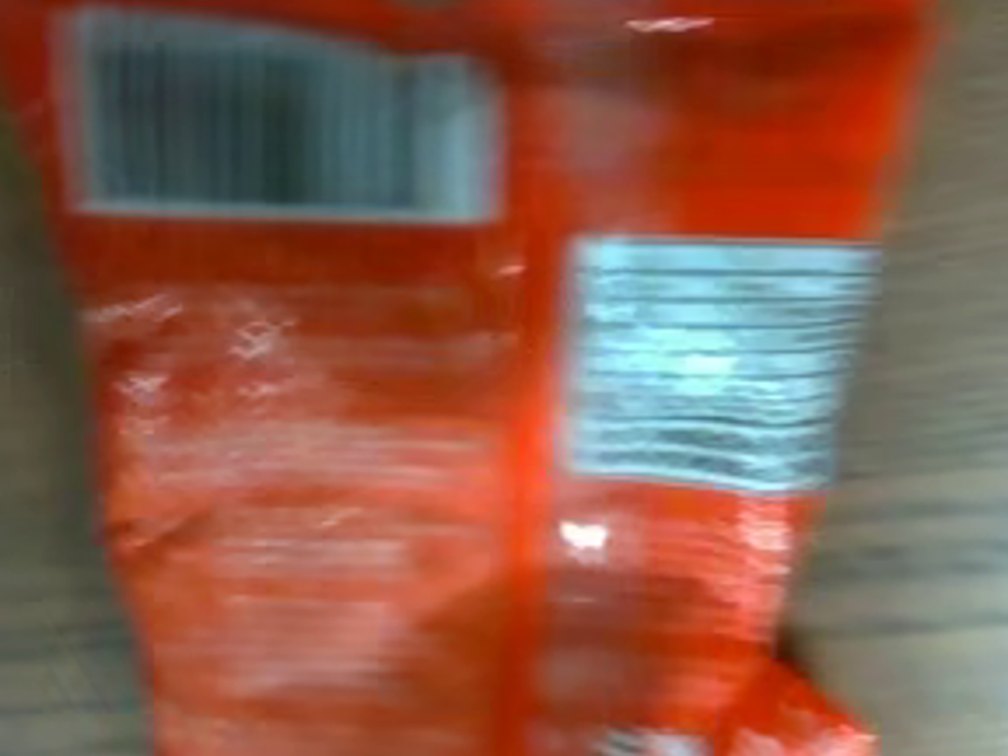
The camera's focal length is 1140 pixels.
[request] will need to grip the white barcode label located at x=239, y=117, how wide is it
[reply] ~0.022 m
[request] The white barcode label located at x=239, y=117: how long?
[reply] ~0.052 m
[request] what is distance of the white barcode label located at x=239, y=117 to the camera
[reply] ~0.137 m
